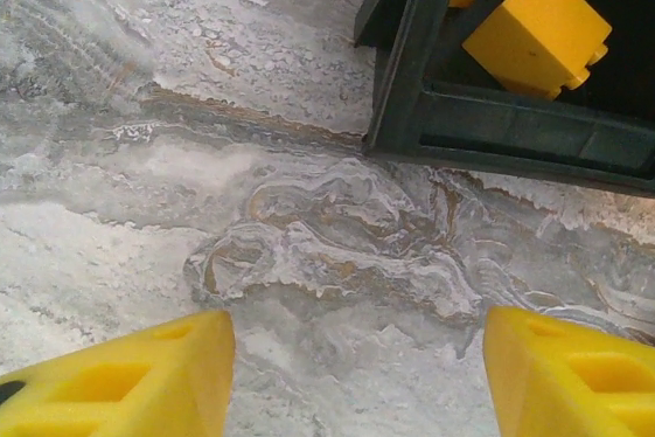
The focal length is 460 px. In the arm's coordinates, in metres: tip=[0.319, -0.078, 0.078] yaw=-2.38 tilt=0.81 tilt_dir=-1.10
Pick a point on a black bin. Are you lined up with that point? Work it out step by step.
Black bin: pixel (520, 129)
Spot straight below the gripper: (301, 325)
Gap right in the image: about 0.062 m
Gap up in the image: about 0.061 m
Image right, in the arm's axes = (cos(yaw), sin(yaw)) = (cos(-2.38), sin(-2.38)) = (-0.724, -0.690)
Image up, in the arm's axes = (-sin(yaw), cos(yaw)) = (0.690, -0.724)
Move = gap right * image right + gap up * image up = 0.062 * (-0.724, -0.690) + 0.061 * (0.690, -0.724) = (-0.003, -0.087) m
Goal = tip + move = (0.319, -0.078) + (-0.003, -0.087) = (0.316, -0.165) m
Length of the move = sqrt((-0.003)^2 + (-0.087)^2) = 0.087 m
Lined up (within 0.02 m)? 0.087 >= 0.02, so no
